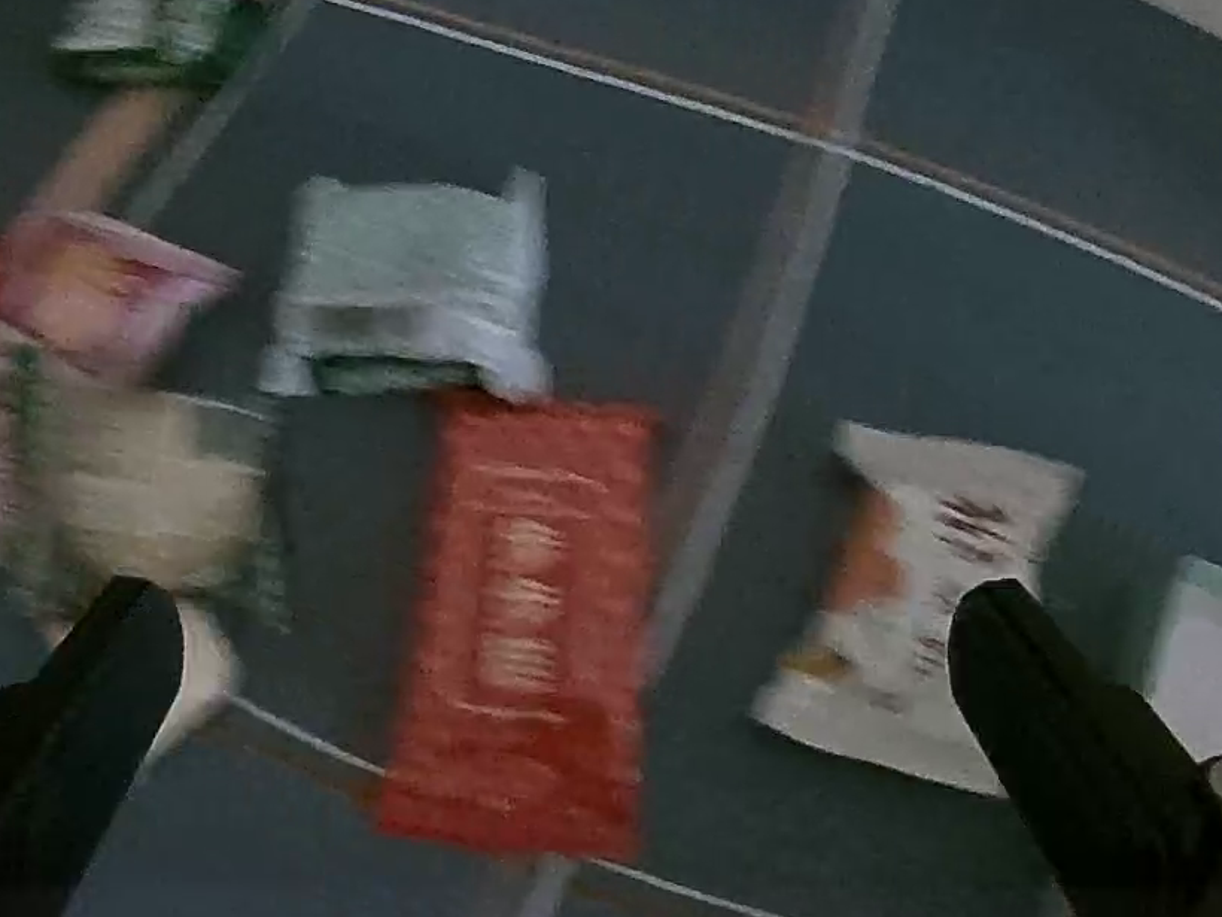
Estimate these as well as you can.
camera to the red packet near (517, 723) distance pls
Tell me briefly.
Approximately 20.1 centimeters.
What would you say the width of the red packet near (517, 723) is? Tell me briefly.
About 5.5 centimeters.
